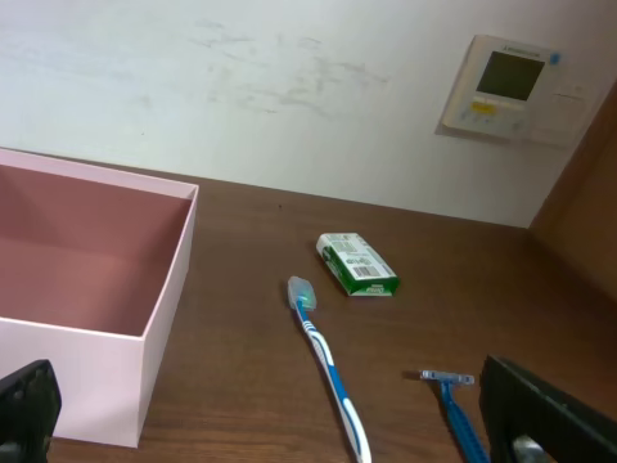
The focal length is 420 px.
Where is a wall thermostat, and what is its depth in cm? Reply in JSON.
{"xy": [507, 88], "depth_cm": 58.5}
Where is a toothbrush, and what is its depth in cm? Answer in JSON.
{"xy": [329, 363], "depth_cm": 32.5}
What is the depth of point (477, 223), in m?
0.69
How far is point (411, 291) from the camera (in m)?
0.46
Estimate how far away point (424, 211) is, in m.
0.68
